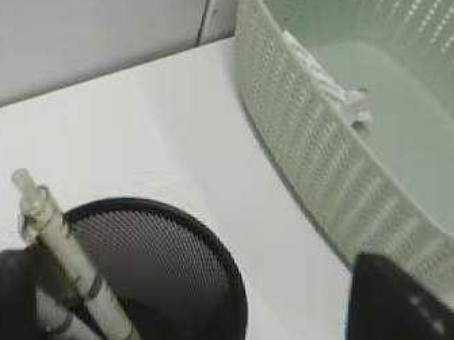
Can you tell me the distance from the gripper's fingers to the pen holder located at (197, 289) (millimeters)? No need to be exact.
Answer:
148 mm
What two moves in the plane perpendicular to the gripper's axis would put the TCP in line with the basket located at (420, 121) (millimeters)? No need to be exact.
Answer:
right 152 mm / down 79 mm
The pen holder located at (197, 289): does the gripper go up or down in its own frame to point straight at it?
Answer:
down
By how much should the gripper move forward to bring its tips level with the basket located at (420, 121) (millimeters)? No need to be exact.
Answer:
299 mm
